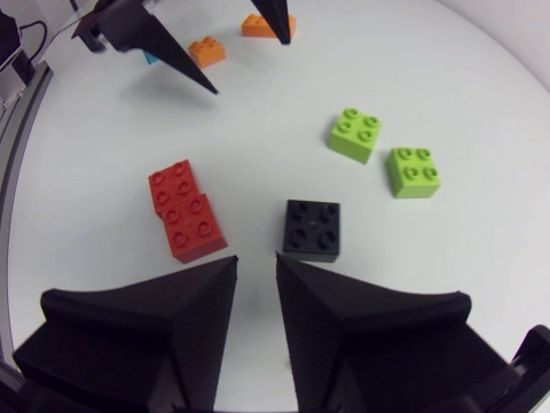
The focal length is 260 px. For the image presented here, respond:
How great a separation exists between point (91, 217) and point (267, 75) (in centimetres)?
21.1

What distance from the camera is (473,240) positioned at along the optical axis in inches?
5.98

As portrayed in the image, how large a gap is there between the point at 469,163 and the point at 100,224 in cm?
31.3

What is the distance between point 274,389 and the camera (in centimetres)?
12.1

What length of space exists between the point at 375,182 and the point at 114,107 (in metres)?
0.27

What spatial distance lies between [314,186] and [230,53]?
199mm

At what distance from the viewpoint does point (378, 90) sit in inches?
8.78

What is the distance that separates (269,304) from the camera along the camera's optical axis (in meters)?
0.14

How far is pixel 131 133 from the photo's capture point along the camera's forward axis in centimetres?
21.2

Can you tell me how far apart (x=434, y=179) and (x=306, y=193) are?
0.09 meters

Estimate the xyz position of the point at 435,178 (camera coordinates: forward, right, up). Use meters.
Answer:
(0.152, 0.109, 0.018)

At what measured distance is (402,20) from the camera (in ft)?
1.02

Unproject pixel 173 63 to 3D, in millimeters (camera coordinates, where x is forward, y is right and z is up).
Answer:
(140, -64, 91)

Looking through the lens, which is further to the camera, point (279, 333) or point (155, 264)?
point (155, 264)

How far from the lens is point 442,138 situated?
0.19m

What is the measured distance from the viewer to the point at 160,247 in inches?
6.39

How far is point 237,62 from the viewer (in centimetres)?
25.1

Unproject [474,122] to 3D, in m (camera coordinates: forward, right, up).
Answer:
(0.204, 0.212, 0.084)

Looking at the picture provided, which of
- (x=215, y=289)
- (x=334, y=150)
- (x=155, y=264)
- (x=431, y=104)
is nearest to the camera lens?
(x=215, y=289)

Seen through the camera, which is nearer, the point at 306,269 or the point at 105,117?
the point at 306,269

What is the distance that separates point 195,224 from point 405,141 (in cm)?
17.3

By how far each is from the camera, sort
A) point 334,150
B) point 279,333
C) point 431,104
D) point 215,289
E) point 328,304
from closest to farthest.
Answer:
1. point 328,304
2. point 215,289
3. point 279,333
4. point 334,150
5. point 431,104

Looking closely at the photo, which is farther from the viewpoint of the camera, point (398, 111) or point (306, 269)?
point (398, 111)
